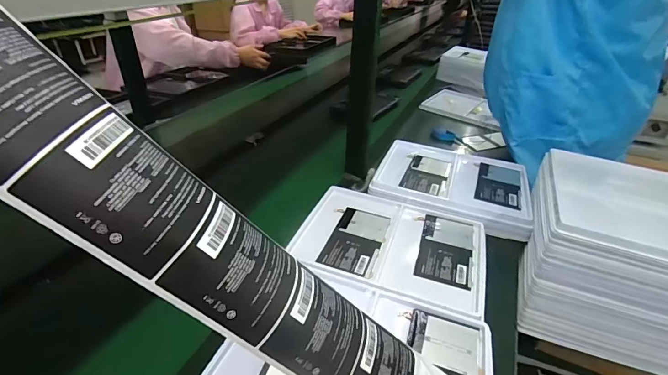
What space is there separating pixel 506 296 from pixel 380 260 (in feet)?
0.669

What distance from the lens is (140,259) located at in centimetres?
20.1

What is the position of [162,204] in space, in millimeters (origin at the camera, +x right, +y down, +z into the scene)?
(-99, 10, 208)

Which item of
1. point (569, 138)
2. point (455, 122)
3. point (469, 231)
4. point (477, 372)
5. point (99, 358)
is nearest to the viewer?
point (477, 372)

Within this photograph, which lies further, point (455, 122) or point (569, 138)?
point (455, 122)

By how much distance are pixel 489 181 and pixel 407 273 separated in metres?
0.336

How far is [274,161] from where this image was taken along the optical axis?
3.643 ft

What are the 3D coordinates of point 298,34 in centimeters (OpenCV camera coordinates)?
(-19.8, -84.4, 198.8)

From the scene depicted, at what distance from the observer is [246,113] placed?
1.494m

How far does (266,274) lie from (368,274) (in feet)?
1.168

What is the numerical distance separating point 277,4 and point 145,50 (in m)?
0.954

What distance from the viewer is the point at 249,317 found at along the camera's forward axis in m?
0.234

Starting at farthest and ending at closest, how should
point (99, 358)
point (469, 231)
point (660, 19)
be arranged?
1. point (660, 19)
2. point (469, 231)
3. point (99, 358)

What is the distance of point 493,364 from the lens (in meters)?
0.462

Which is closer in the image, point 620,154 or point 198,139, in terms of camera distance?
point 620,154

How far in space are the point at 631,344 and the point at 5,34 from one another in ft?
2.594

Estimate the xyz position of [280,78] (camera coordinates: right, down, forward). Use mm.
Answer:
(-242, -493, 1624)

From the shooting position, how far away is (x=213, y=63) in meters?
1.418

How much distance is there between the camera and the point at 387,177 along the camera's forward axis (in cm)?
77.6

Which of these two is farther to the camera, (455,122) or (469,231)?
(455,122)

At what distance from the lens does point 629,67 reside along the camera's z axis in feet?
2.594

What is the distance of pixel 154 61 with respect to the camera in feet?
4.701

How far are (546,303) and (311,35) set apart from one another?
1.963 metres
